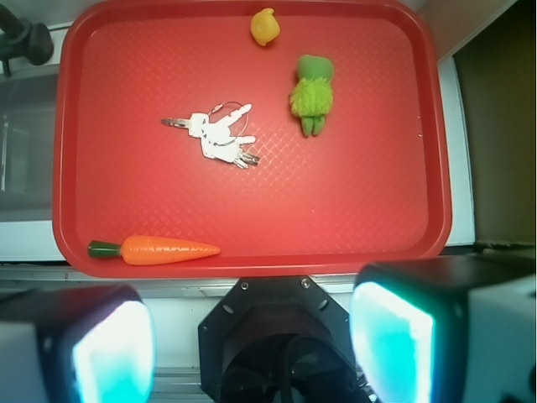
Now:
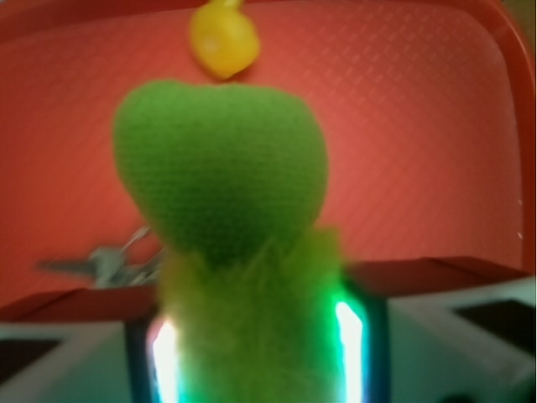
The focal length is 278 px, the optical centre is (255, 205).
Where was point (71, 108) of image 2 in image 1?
[190, 52]
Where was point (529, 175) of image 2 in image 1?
[421, 103]
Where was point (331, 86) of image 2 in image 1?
[312, 53]
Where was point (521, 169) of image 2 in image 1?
[417, 101]
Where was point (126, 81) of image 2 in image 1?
[217, 42]
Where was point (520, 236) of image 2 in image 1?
[418, 137]
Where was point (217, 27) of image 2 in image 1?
[263, 20]
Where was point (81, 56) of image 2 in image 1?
[197, 30]
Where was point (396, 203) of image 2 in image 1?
[342, 109]
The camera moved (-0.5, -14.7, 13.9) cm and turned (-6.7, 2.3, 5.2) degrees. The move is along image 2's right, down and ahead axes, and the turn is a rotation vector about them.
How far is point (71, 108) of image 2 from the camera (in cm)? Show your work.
Same point in image 1: (190, 52)
Lens distortion: too large to triangulate
Estimated depth ≈ 13.8 cm
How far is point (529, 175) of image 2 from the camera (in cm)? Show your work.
Same point in image 1: (421, 103)
Lens distortion: too large to triangulate
Estimated depth ≈ 15.2 cm
